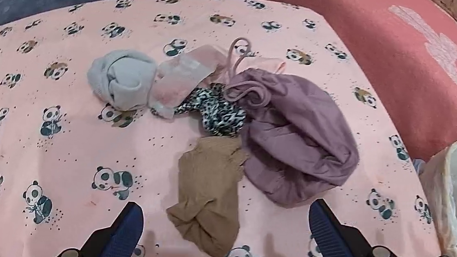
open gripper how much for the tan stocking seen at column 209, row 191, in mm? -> 44 millimeters.
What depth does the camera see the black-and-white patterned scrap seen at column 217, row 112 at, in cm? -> 20.3 centimeters.
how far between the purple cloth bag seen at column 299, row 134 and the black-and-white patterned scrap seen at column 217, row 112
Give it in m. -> 0.067 meters.
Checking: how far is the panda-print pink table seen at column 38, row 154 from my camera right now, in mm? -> 181 millimeters.
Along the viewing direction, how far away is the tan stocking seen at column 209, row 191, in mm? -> 171 millimeters.
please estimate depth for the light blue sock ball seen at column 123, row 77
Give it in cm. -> 19.0 centimeters.
